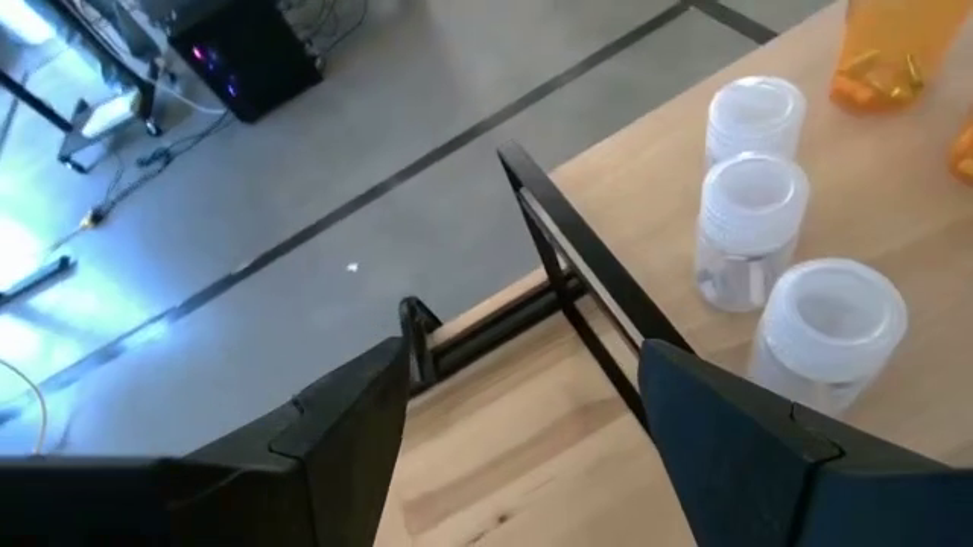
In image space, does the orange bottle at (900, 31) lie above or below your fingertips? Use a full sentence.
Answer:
In the picture, the orange bottle at (900, 31) is above the fingertips.
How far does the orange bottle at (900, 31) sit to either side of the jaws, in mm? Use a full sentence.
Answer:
Lining my fingers up with the orange bottle at (900, 31) takes a sideways move of 157 millimeters to the right.
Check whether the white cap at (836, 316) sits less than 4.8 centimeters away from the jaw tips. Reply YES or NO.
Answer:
NO
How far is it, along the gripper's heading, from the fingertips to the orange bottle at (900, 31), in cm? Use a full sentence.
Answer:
Projected onto the approach axis, the distance from the fingertips to the orange bottle at (900, 31) comes to 12.5 centimeters.
